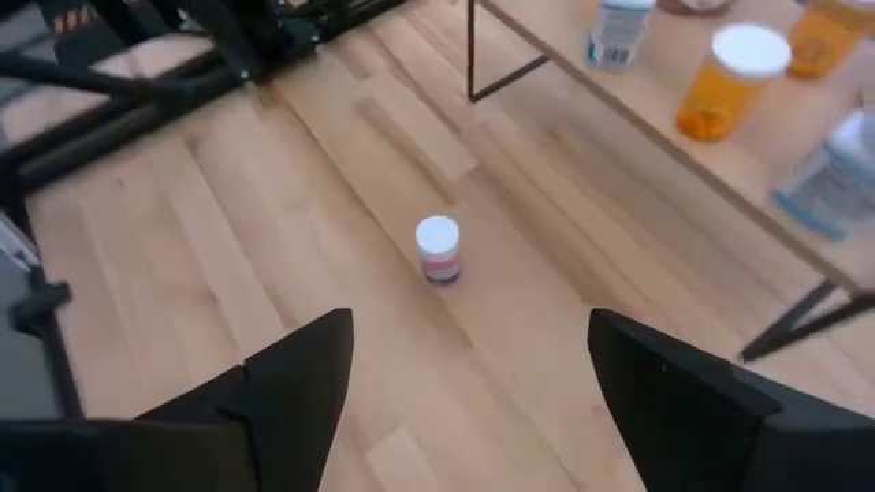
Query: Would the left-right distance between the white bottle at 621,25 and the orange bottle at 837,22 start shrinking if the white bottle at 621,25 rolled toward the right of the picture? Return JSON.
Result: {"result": "yes"}
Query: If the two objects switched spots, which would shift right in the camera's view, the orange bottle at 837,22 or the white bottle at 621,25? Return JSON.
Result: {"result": "the white bottle"}
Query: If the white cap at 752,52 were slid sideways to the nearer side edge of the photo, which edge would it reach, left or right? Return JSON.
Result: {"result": "right"}
